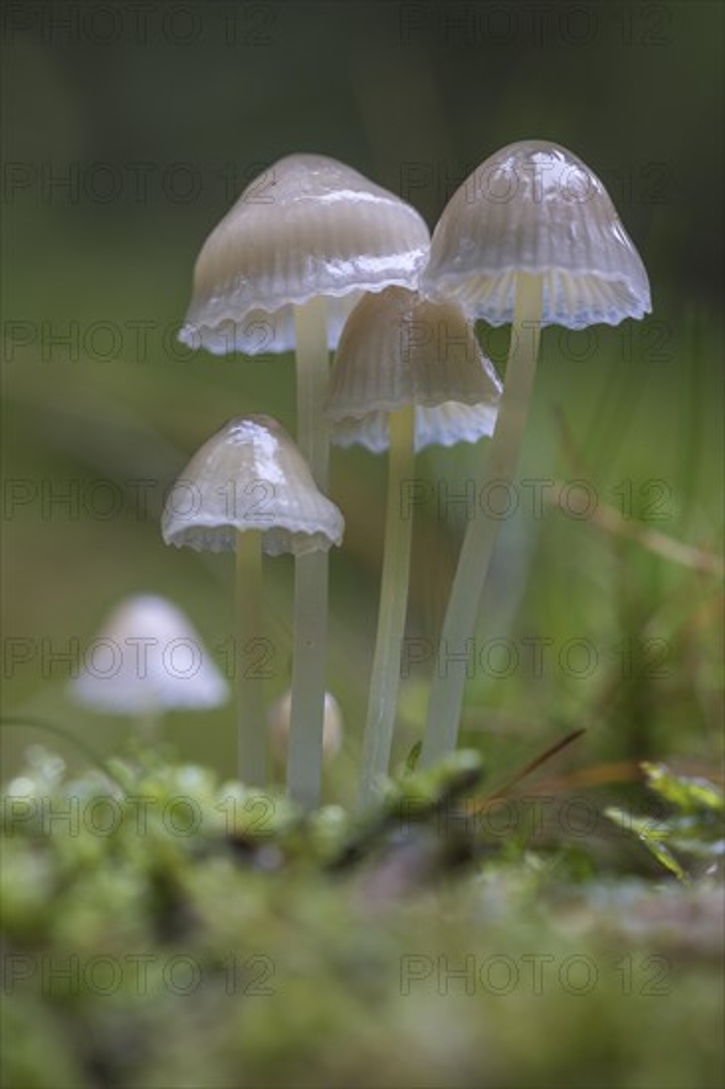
How wide is the translucent stem @ <311, 569>, so I know how far to open the claw? -> About 0.002 m
How much is the width of the mushroom @ <306, 309>? -> About 0.019 m
What is the longest dimension of the translucent stem @ <311, 569>? -> About 0.041 m
Give me the longest visible dimension of the cluster of mushrooms. -> About 0.054 m
Calculate the distance from the cluster of mushrooms @ <383, 396> to the translucent stem @ <311, 569>. -> About 0.016 m
The mushroom @ <306, 309>, length end to end? -> About 0.050 m
